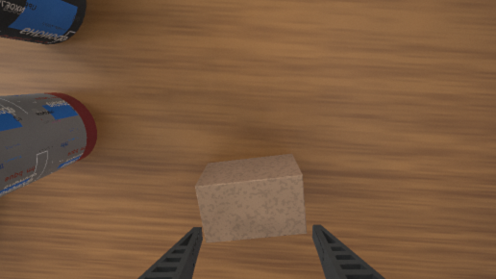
- After a 1.4 inches push forward along its pointing axis, is the end effector still shy of point (462, 234)?
- yep
- Let me know the depth of the box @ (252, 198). Tell me briefly.
- Close to 7.2 inches.
- Which way to the bottle from the tool tip, left or right? Tell me briefly.
- Hmm, left.
